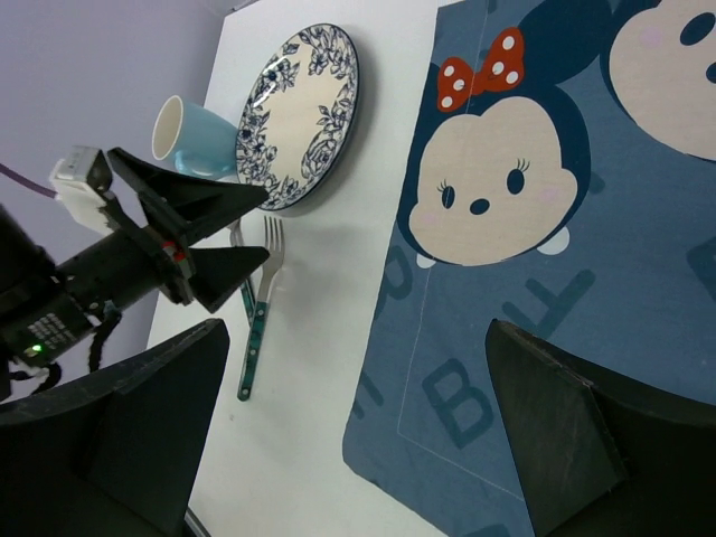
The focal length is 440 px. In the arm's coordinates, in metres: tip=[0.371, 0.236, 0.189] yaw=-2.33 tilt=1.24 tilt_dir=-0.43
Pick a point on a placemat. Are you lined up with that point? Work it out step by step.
Placemat: pixel (537, 281)
Going straight down, the gripper lands at: (554, 352)
Error right in the picture ≈ -0.005 m
Error up in the picture ≈ 0.048 m
Picture right, in the arm's axes = (cos(yaw), sin(yaw)) = (cos(-2.33), sin(-2.33)) = (-0.688, -0.725)
Picture up, in the arm's axes = (-sin(yaw), cos(yaw)) = (0.725, -0.688)
Move = error right · picture right + error up · picture up = -0.005 · (-0.688, -0.725) + 0.048 · (0.725, -0.688) = (0.038, -0.029) m
New position = tip + move = (0.371, 0.236) + (0.038, -0.029) = (0.409, 0.207) m
Length of the move = √(0.038² + (-0.029)²) = 0.048 m
Lined up (within 0.02 m)? 0.048 ≥ 0.02, so no
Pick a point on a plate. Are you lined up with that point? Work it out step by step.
Plate: pixel (297, 112)
Going straight down, the gripper lands at: (554, 352)
Error right in the picture ≈ -0.265 m
Error up in the picture ≈ 0.293 m
Picture right, in the arm's axes = (cos(yaw), sin(yaw)) = (cos(-2.33), sin(-2.33)) = (-0.688, -0.725)
Picture up, in the arm's axes = (-sin(yaw), cos(yaw)) = (0.725, -0.688)
Move = error right · picture right + error up · picture up = -0.265 · (-0.688, -0.725) + 0.293 · (0.725, -0.688) = (0.395, -0.009) m
New position = tip + move = (0.371, 0.236) + (0.395, -0.009) = (0.766, 0.227) m
Length of the move = √(0.395² + (-0.009)²) = 0.395 m
Lined up (within 0.02 m)? 0.395 ≥ 0.02, so no
